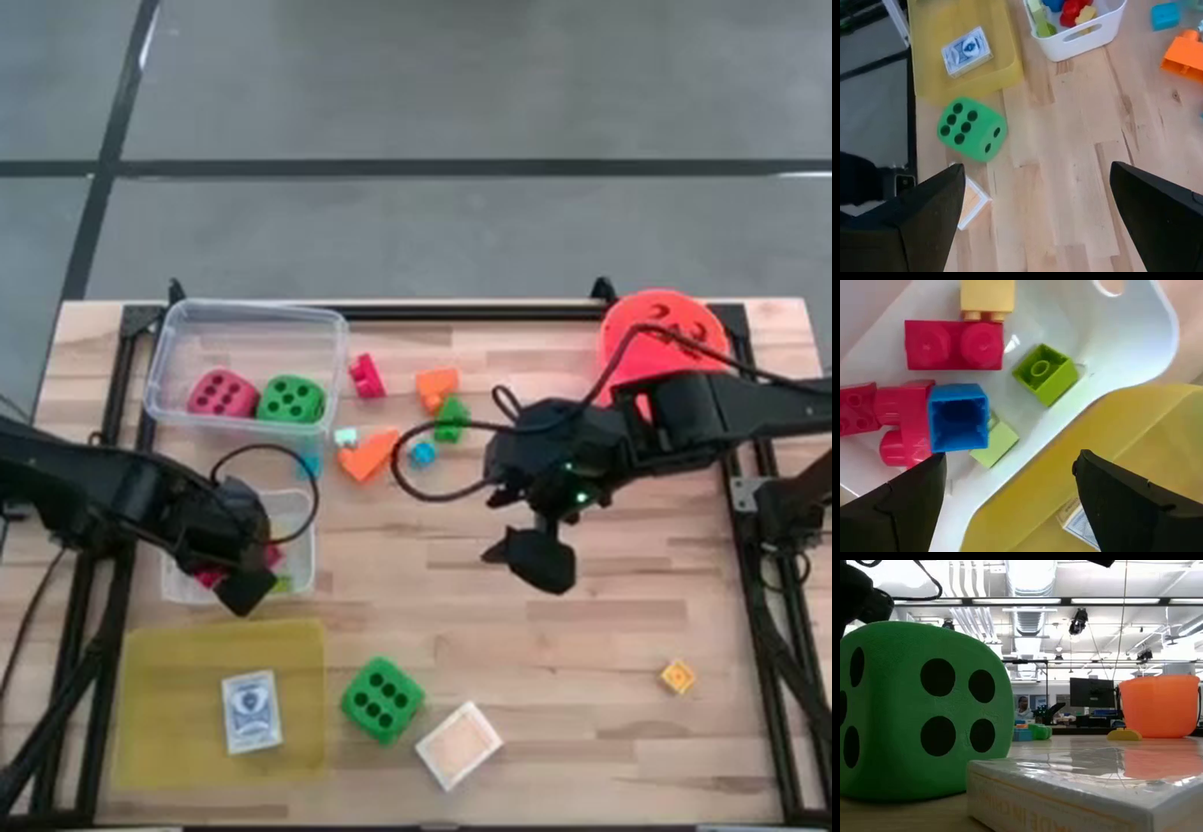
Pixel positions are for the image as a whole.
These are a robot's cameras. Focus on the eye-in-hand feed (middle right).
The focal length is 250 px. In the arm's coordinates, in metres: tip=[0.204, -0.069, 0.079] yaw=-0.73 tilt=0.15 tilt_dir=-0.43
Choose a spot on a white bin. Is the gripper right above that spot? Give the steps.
White bin: pixel (1138, 332)
Spot straight below the gripper: (989, 416)
Gap right in the picture ≈ 0.079 m
Gap up in the picture ≈ 0.056 m
Picture right, in the arm's axes = (cos(yaw), sin(yaw)) = (cos(-0.73), sin(-0.73)) = (0.745, -0.667)
Picture up, in the arm's axes = (-sin(yaw), cos(yaw)) = (0.667, 0.745)
Move = gap right × picture right + gap up × picture up = 0.079 × (0.745, -0.667) + 0.056 × (0.667, 0.745) = (0.096, -0.011) m
New position = tip + move = (0.204, -0.069) + (0.096, -0.011) = (0.300, -0.080) m
Distance to move = √(0.096² + (-0.011)²) = 0.097 m
Lined up (within 0.02 m)? 0.097 ≥ 0.02, so no
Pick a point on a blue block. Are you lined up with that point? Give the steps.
Blue block: pixel (959, 417)
Spot straight below the gripper: (989, 416)
Gap right in the picture ≈ -0.020 m
Gap up in the picture ≈ 0.005 m
Picture right, in the arm's axes = (cos(yaw), sin(yaw)) = (cos(-0.73), sin(-0.73)) = (0.745, -0.667)
Picture up, in the arm's axes = (-sin(yaw), cos(yaw)) = (0.667, 0.745)
Move = gap right × picture right + gap up × picture up = -0.020 × (0.745, -0.667) + 0.005 × (0.667, 0.745) = (-0.012, 0.017) m
New position = tip + move = (0.204, -0.069) + (-0.012, 0.017) = (0.192, -0.052) m
Distance to move = √((-0.012)² + 0.017²) = 0.021 m
Lined up (within 0.02 m)? 0.021 ≥ 0.02, so no
